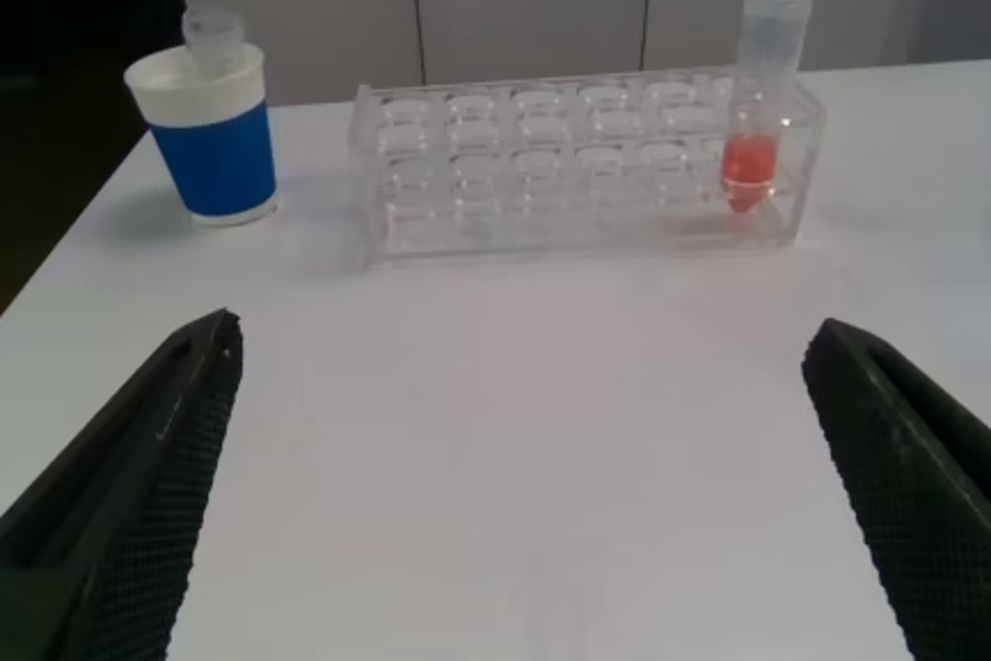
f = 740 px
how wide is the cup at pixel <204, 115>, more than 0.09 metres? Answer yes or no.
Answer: No.
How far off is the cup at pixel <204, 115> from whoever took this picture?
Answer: 0.408 metres.
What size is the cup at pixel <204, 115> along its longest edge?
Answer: 0.096 metres.
